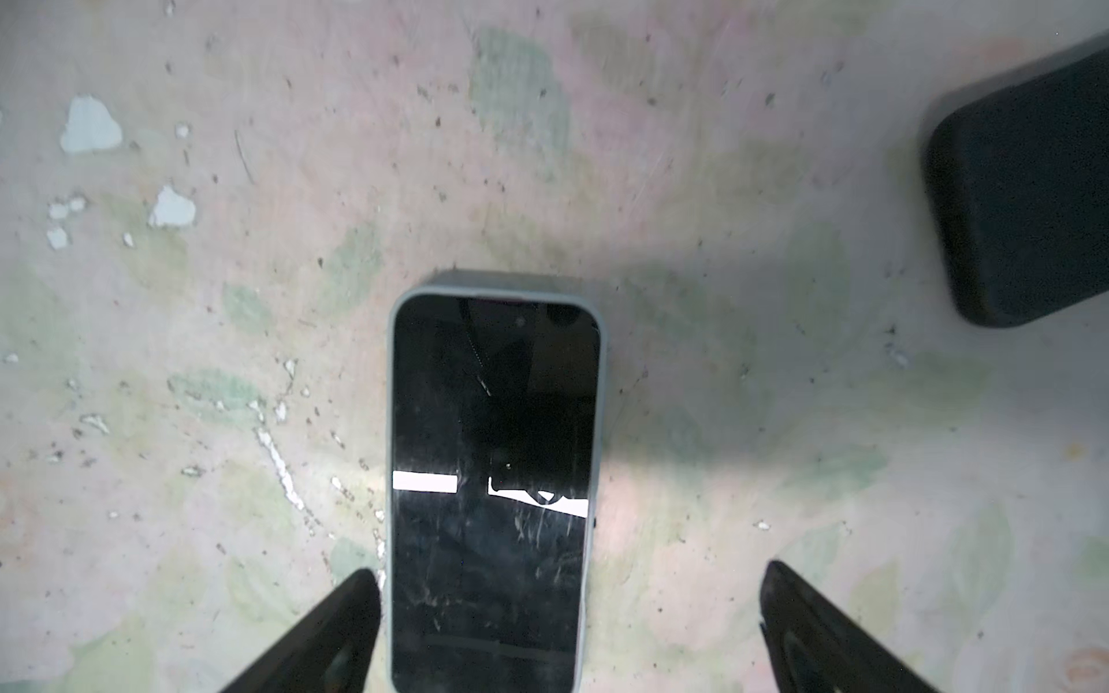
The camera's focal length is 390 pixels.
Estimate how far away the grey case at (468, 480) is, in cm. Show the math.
Actual span ≈ 7.6 cm
Edges: (386, 479), (598, 484)
Apparent span = √((598 - 386)² + (484 - 479)²) = 212 px
Depth = focal length · actual span / apparent span = 390 · 7.6 / 212 = 14.0 cm
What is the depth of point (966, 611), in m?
0.16
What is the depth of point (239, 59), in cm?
13.1
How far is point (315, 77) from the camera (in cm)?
13.2
